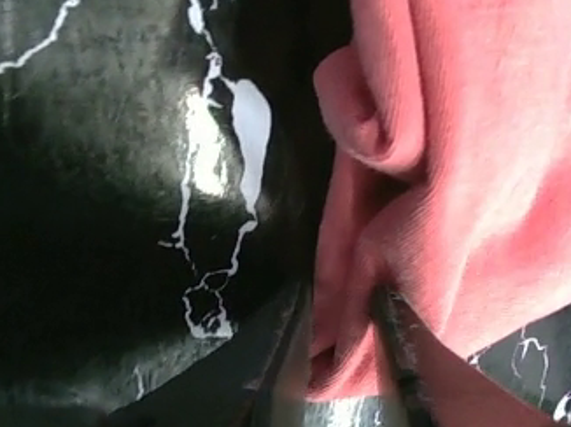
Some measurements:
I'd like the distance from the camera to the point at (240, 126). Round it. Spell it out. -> Five inches.
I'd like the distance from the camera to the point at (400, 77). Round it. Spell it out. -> Four inches.
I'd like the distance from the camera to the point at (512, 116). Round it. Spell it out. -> Five inches.
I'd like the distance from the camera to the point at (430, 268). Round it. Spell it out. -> Five inches.
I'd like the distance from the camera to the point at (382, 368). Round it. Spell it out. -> Five inches.
